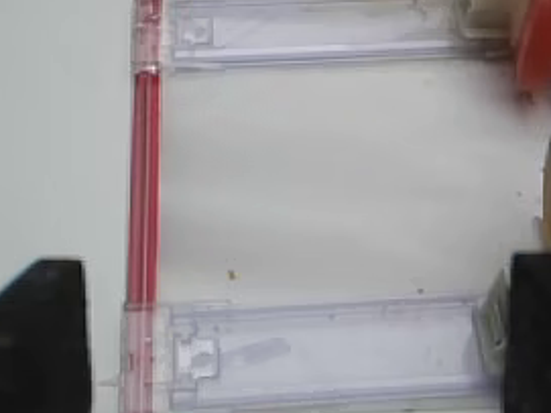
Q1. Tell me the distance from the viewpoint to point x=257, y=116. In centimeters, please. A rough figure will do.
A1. Around 39 centimeters.

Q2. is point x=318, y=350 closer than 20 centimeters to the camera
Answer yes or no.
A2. No

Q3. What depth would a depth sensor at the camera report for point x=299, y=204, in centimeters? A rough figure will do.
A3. Point x=299, y=204 sits about 37 centimeters away.

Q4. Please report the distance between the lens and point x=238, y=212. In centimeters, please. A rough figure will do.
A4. The camera is 37 centimeters from point x=238, y=212.

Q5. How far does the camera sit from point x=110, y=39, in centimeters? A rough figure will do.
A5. It's roughly 40 centimeters from the lens.

